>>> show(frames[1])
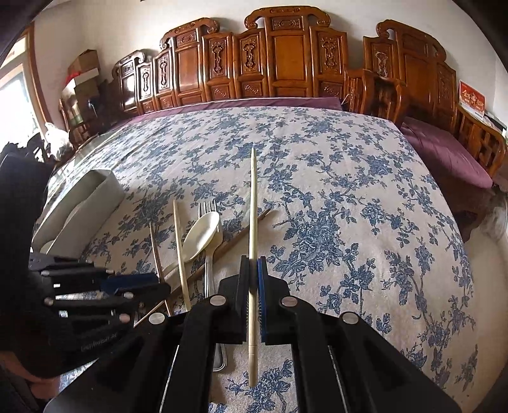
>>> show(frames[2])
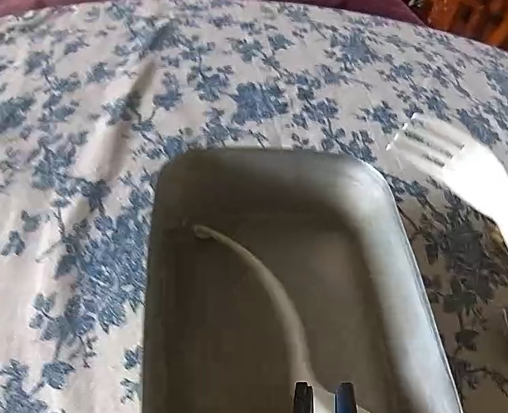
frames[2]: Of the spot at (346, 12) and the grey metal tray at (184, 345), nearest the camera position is the grey metal tray at (184, 345).
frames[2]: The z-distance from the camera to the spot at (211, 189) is 240 millimeters.
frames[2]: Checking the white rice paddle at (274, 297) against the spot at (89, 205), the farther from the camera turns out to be the spot at (89, 205).
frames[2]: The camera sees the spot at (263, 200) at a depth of 250 millimeters.
